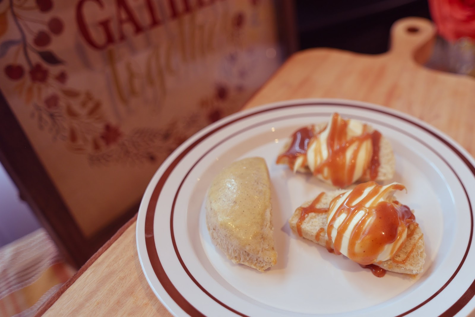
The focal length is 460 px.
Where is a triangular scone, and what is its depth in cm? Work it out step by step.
Position in the image: (320, 236)
Edge pixels: (293, 213), (424, 259)
Span in the image = √((424 - 293)² + (259 - 213)²) = 139 px
Real span ≈ 9.1 cm
Depth = focal length × real span / span in the image = 460 × 9.1 / 139 = 30.1 cm
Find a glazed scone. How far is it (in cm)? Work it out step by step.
Position in the image: (388, 256)
Edge pixels: (297, 208), (424, 251)
Span in the image = √((424 - 297)² + (251 - 208)²) = 134 px
Real span ≈ 8.7 cm
Depth = focal length × real span / span in the image = 460 × 8.7 / 134 = 29.9 cm
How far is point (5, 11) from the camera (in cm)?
37.3
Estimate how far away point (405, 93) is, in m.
0.44
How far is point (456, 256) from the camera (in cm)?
28.7
